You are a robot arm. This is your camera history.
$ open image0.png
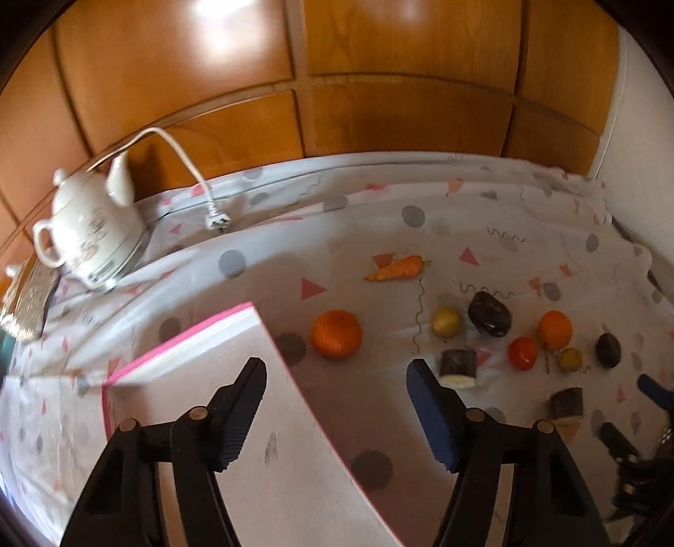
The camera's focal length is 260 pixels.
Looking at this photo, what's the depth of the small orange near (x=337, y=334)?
7.3 inches
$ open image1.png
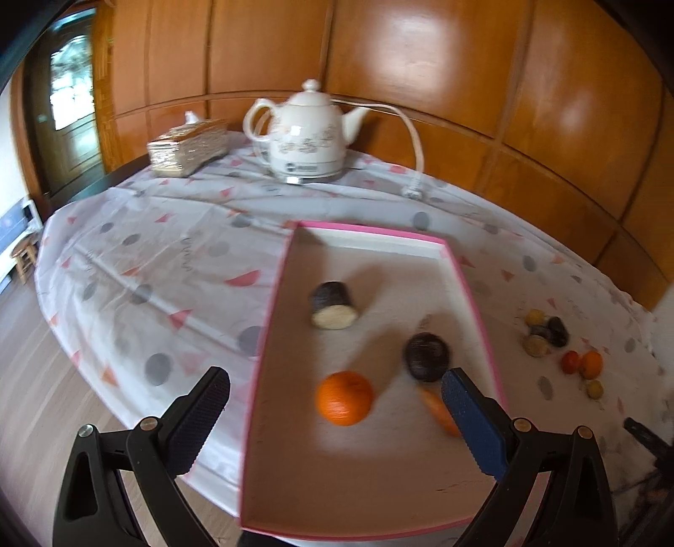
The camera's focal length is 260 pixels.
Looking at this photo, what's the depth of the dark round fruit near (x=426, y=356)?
7.5 inches
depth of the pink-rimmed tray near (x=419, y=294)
10.5 inches
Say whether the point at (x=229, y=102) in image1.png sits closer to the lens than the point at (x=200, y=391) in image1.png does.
no
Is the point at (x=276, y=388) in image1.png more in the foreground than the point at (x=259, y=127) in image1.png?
yes
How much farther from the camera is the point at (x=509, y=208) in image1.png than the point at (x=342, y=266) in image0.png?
7.2 inches
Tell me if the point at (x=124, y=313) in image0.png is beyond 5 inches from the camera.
yes
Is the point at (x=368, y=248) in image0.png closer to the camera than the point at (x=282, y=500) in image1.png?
no
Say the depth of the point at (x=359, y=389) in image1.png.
6.1 inches
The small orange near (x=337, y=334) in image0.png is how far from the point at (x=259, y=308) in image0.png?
3.5 inches
